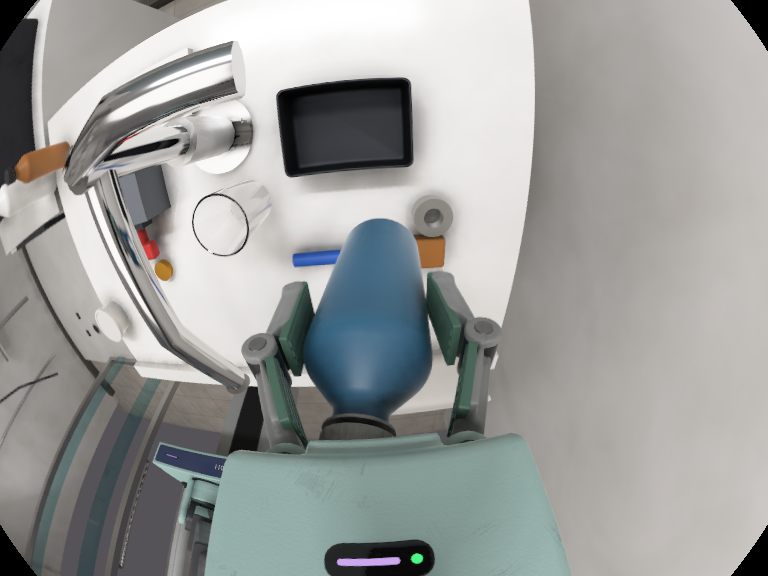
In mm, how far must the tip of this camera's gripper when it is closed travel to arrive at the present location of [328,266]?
264

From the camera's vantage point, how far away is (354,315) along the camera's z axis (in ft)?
0.340

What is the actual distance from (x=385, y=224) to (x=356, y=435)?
0.144 m

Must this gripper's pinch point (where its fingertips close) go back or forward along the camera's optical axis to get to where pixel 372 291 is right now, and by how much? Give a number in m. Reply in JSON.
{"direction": "back", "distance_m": 0.019}

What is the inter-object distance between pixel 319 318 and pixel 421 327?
43mm

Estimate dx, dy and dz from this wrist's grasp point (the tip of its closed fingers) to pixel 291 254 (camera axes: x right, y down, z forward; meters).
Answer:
(-0.125, -0.058, 0.235)

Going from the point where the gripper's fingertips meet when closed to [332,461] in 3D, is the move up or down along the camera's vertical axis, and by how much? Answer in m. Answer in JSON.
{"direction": "down", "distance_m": 0.026}

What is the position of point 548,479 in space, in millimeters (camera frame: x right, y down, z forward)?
(541, 630, 621)

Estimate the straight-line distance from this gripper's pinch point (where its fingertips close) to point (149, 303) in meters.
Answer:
0.178

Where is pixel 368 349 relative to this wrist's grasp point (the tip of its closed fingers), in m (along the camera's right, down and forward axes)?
(0.002, 0.013, -0.038)

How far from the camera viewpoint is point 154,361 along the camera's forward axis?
0.483m

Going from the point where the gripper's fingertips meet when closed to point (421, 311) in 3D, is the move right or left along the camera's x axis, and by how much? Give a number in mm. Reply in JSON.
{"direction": "right", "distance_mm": 25}

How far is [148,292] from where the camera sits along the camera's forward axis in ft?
0.507

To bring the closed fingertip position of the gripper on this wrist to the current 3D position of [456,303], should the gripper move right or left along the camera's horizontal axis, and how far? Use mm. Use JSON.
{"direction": "right", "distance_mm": 39}

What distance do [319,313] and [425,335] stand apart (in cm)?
4.7

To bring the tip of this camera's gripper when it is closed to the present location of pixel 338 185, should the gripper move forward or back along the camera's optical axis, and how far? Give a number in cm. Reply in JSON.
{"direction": "forward", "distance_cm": 18.8}

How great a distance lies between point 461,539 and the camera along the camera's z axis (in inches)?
1.27

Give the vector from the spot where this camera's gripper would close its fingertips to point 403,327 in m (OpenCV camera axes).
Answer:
(0.015, 0.005, -0.031)

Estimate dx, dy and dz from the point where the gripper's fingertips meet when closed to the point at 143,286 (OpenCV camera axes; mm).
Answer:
(-176, -11, 14)

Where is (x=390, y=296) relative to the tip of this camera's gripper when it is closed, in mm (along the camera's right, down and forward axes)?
(10, -6, -20)
